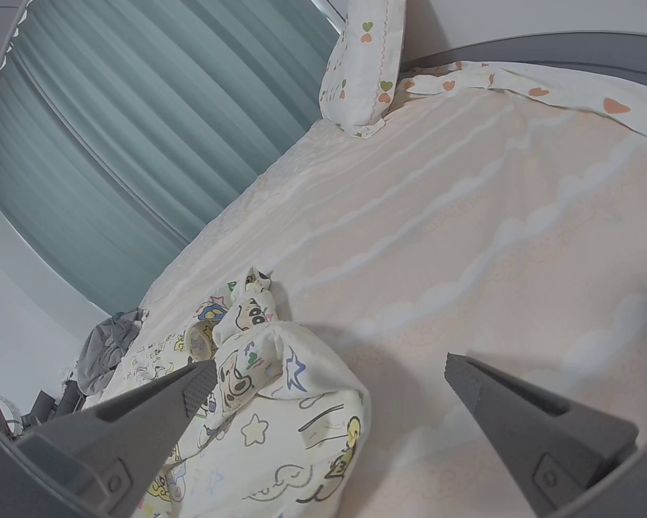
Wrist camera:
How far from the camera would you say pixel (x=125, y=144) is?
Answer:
Maybe 49.1 inches.
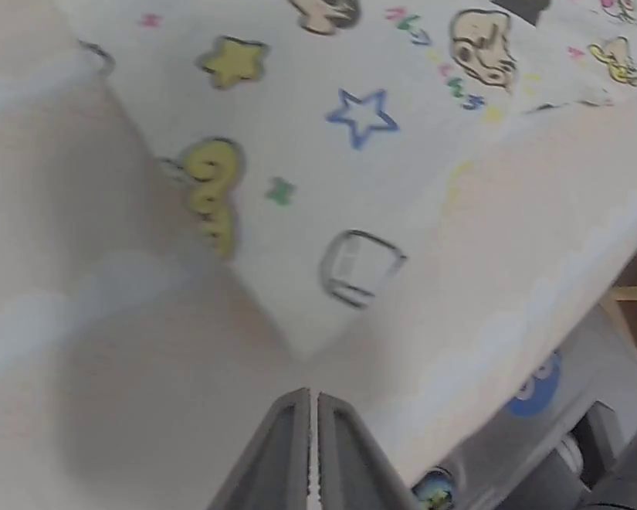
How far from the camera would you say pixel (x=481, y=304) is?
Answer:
Maybe 6.0 inches.
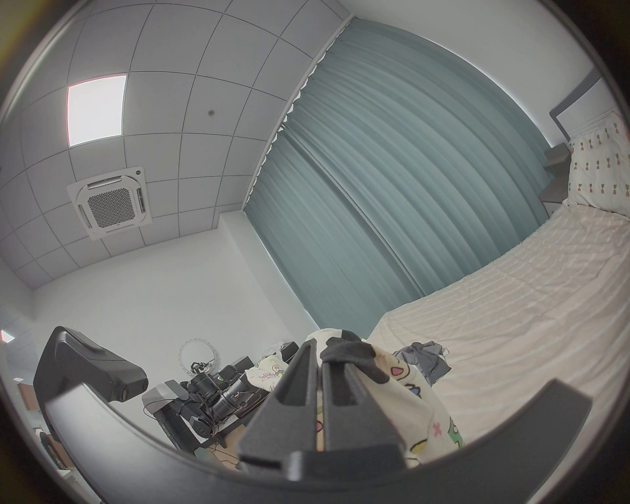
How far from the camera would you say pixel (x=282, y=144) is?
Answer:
Maybe 77.7 inches.
